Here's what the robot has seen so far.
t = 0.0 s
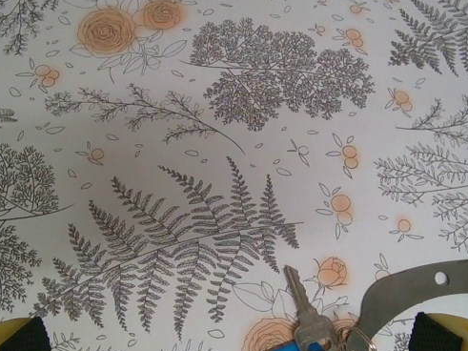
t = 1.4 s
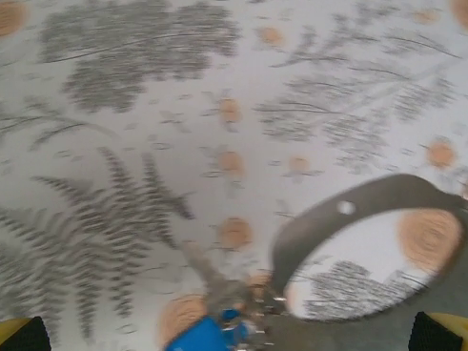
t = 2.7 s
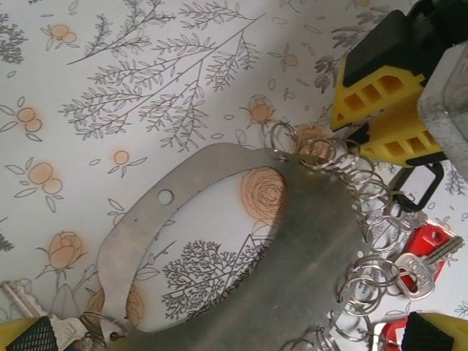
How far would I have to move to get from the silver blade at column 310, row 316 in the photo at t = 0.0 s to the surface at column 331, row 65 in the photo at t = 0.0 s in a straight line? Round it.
17 cm
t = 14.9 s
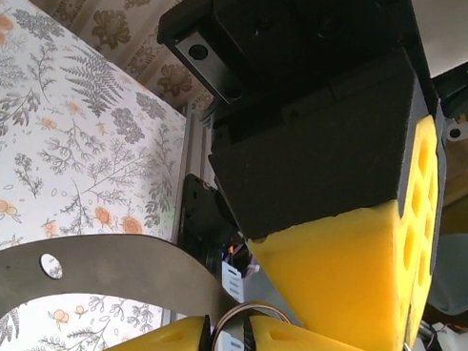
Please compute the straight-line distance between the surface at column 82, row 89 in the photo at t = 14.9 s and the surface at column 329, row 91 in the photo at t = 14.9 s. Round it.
50 cm
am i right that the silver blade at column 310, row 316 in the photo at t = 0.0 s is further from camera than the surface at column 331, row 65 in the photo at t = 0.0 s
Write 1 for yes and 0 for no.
0
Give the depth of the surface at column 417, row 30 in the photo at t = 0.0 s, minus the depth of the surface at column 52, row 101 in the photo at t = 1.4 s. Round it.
6 cm
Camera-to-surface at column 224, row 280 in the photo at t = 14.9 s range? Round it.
50 cm
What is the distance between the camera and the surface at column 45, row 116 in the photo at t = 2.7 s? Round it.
21 cm
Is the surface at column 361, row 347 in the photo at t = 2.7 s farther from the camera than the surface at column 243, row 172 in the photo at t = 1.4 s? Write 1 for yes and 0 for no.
0
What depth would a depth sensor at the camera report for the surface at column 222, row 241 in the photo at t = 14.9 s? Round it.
50 cm
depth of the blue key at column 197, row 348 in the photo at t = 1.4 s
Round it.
19 cm
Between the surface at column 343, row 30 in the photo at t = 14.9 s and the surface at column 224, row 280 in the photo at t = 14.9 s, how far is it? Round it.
45 cm
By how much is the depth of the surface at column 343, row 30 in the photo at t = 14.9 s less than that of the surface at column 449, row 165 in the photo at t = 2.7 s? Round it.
15 cm
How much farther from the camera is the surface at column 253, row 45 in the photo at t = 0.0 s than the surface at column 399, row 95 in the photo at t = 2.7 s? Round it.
8 cm
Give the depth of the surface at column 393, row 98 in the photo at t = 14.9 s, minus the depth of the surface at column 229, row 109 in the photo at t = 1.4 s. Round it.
-15 cm
